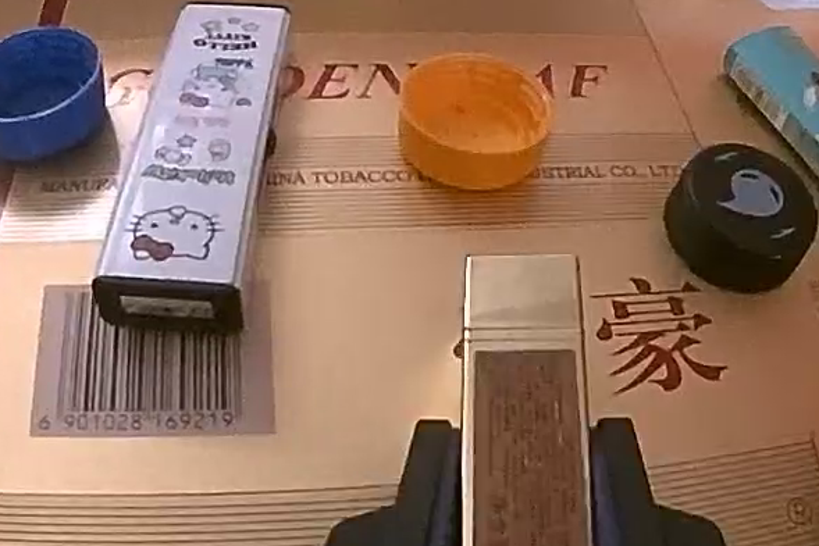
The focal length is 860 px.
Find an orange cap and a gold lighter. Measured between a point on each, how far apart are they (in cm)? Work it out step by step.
Orange cap: pixel (476, 120), depth ≈ 16.5 cm
Gold lighter: pixel (524, 395), depth ≈ 12.0 cm
Gap in the image plane ≈ 4.6 cm
Depth gap = 16.5 − 12.0 = 4.5 cm
Distance = √(gap in the image plane² + depth gap²) = √(4.6² + 4.5²) = 6.4 cm
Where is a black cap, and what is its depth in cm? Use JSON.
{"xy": [740, 217], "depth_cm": 15.8}
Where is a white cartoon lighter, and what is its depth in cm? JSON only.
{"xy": [198, 166], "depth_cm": 14.0}
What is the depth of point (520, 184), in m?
0.170
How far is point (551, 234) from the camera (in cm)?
16.3
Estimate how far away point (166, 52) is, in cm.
15.9
